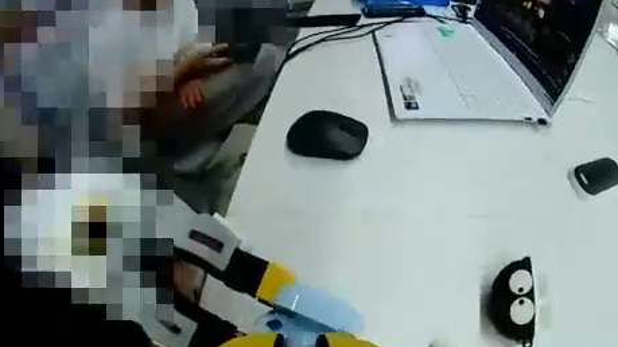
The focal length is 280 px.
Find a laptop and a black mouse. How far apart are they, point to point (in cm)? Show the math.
Laptop: pixel (506, 66), depth ≈ 36.0 cm
Black mouse: pixel (321, 133), depth ≈ 32.1 cm
Gap in the image plane ≈ 36.6 cm
Depth gap = 36.0 − 32.1 = 3.9 cm
Distance = √(gap in the image plane² + depth gap²) = √(36.6² + 3.9²) = 36.8 cm
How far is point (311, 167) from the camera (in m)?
0.332
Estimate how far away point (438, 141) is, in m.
0.317
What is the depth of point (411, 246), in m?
0.251
